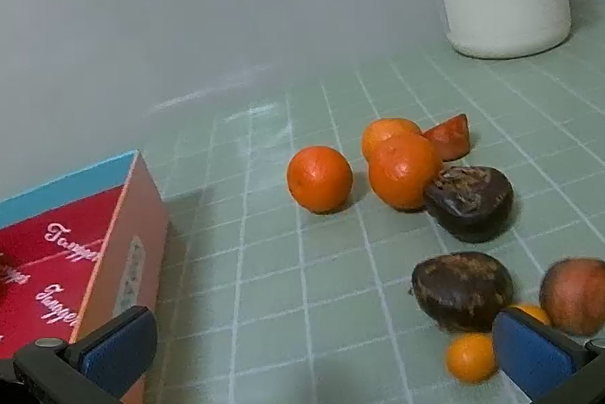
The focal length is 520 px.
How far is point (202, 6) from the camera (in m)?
0.527
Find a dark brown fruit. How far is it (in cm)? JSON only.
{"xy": [462, 291], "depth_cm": 19.0}
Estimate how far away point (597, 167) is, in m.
0.270
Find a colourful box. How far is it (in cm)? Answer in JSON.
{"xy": [53, 260], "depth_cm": 35.1}
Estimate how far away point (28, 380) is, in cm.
7.8
